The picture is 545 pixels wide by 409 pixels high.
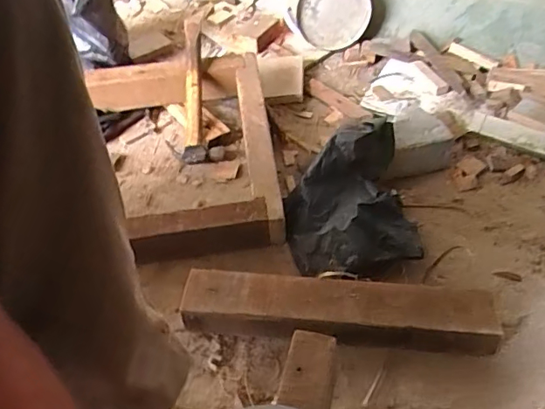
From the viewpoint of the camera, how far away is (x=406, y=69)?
1035 mm

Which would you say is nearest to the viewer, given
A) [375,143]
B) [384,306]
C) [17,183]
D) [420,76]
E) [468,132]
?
[17,183]

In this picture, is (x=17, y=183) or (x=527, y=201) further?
(x=527, y=201)

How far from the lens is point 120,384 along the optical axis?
12.70 inches

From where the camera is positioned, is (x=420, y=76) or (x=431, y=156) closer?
(x=431, y=156)

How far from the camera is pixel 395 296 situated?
1.998 ft

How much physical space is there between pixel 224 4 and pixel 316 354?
0.97 m

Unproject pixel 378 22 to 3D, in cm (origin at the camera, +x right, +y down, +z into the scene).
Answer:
(23.8, -40.8, 113.9)

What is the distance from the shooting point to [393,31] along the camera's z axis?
113.9 cm

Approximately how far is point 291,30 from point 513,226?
24.85 inches

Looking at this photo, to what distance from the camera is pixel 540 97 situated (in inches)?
36.35

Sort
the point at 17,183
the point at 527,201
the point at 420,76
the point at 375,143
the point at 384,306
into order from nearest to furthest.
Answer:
the point at 17,183 → the point at 384,306 → the point at 375,143 → the point at 527,201 → the point at 420,76

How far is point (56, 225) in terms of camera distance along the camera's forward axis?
29.1 cm

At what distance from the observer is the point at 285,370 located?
0.47 metres

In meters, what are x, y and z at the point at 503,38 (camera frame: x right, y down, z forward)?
(0.482, -0.347, 1.047)

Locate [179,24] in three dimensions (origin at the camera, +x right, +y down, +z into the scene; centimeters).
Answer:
(-20.7, -40.1, 116.0)

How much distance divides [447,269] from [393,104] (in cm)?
35.9

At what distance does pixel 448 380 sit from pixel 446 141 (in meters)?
0.37

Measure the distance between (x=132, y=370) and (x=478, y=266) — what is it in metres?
0.52

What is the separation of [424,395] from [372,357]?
7.0cm

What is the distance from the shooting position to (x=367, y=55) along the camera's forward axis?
41.40 inches

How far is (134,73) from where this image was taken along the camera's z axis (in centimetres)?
87.3

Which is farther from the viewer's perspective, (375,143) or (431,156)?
(431,156)
